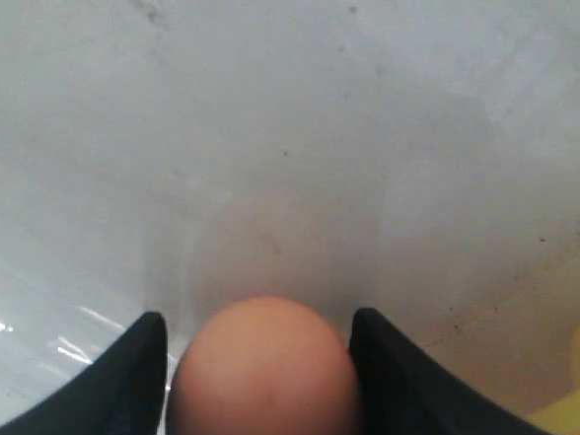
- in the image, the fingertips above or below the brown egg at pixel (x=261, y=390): Above.
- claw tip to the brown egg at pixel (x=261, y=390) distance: 0.026 m.
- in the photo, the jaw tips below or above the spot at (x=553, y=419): Above.
